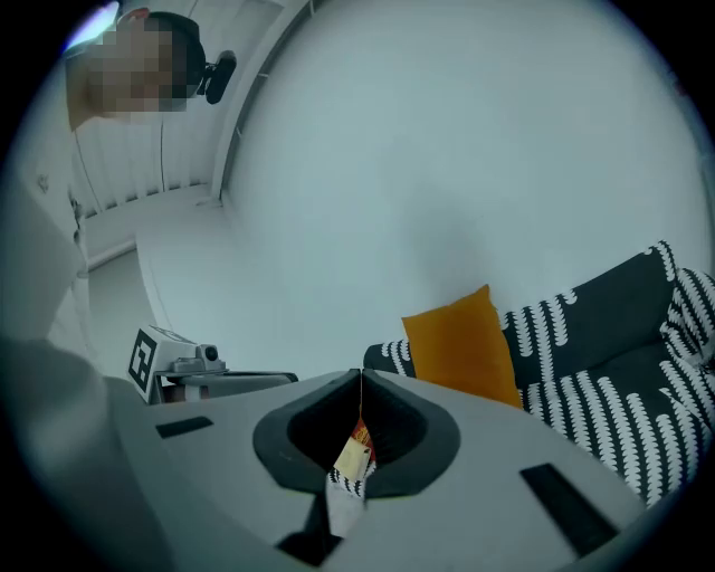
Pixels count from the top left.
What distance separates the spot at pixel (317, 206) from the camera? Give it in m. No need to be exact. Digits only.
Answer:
0.88
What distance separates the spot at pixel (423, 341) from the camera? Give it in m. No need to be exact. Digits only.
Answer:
0.63
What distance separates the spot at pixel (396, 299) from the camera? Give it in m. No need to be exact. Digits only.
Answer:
0.79
